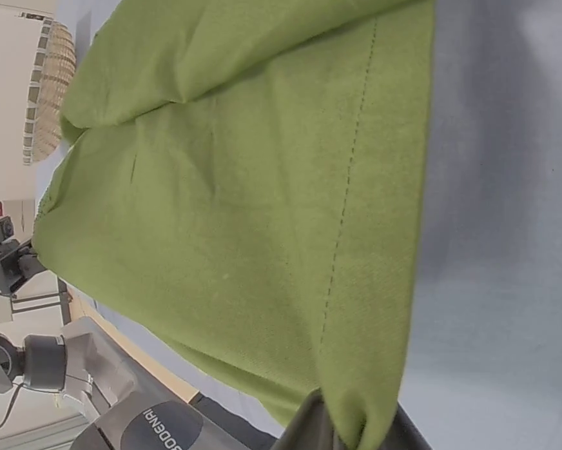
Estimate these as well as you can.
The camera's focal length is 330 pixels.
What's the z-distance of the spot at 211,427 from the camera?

about 10.5 inches

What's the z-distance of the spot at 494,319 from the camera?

about 3.9 inches

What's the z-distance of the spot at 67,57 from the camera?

about 19.8 inches

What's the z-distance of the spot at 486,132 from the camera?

about 3.8 inches

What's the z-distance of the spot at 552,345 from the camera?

about 3.3 inches

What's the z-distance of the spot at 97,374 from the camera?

about 16.6 inches

